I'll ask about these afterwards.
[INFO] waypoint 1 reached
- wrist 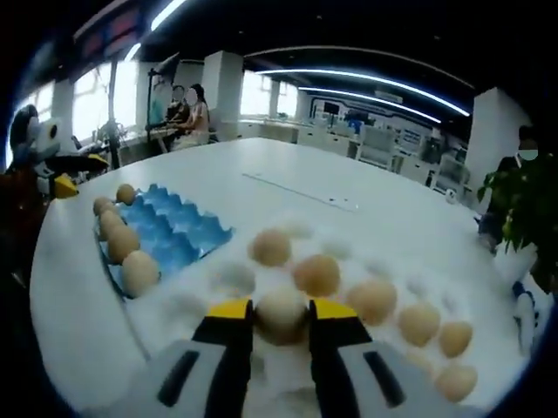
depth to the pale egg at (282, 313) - 9.7 cm
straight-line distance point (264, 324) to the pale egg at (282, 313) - 1.4 cm
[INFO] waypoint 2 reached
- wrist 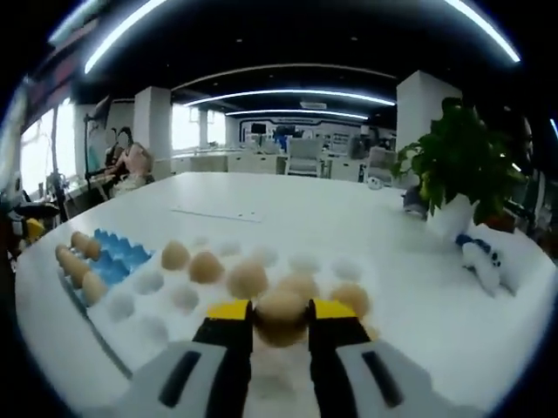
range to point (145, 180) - 180.1 cm
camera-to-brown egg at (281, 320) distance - 9.4 cm
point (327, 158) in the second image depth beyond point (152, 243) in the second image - 219.9 cm
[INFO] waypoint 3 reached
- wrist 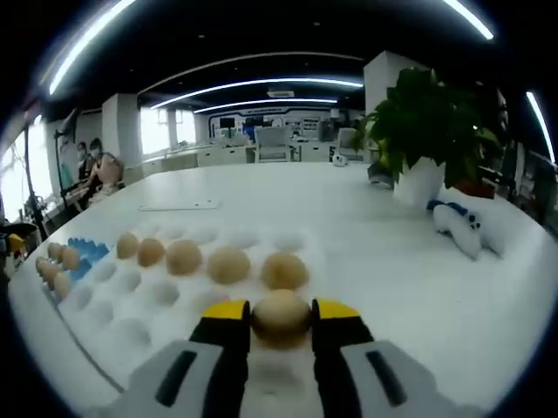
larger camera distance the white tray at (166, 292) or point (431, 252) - point (431, 252)
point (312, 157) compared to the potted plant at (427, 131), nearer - the potted plant at (427, 131)
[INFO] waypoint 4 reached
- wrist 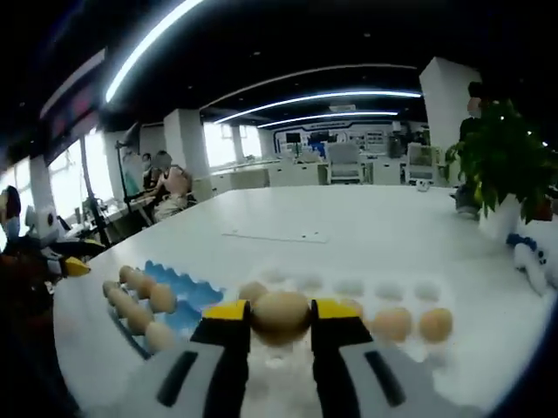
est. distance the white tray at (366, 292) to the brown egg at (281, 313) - 13.8 cm
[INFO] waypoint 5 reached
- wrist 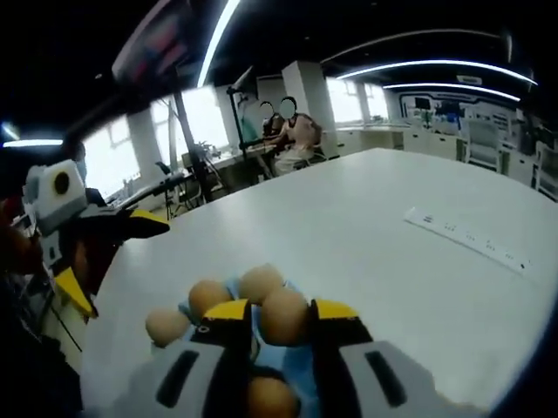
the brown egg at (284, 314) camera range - 10.7 cm
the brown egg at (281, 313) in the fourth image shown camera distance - 9.8 cm
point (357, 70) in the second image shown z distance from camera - 255.3 cm
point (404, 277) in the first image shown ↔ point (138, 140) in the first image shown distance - 228.7 cm
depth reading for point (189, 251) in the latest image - 29.7 cm
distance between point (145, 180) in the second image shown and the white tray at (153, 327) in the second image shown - 238.0 cm
